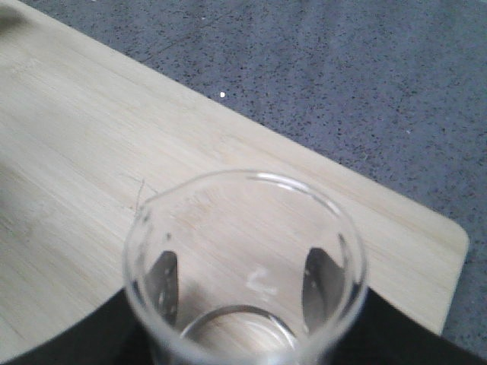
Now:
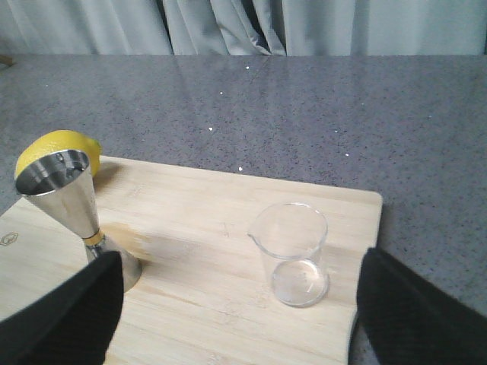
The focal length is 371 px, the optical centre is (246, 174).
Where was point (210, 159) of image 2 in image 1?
[180, 62]
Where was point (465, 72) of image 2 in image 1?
out of view
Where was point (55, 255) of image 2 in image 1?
out of view
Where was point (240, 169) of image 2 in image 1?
[222, 94]
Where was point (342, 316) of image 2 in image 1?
out of view
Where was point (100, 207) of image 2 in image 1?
out of view
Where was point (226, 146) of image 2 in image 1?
[215, 51]
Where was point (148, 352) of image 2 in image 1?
out of view
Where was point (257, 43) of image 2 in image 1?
out of view
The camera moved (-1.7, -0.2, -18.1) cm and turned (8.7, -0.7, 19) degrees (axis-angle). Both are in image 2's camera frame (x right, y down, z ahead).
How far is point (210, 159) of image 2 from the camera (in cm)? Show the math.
Same point in image 1: (180, 62)
Lens distortion: small
Corrected for the turn = (180, 62) rotated by (-8.7, 0.7, -19) degrees = (164, 146)
Shift in x = 164 - 210 = -46 px
Pixels from centre = 164 - 246 = -82 px
Depth = (focal length · move right - pixels from centre · move ahead) / shift = (371 · (-1.7) - (-82) · (-18.1)) / (-46) = (-630.7 - 1484.2) / (-46) = -2114.9 / (-46) = 46.0 cm
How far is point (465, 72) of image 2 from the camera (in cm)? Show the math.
Same point in image 1: out of view, so can't triangulate
Estimated depth ≈ 51.6 cm
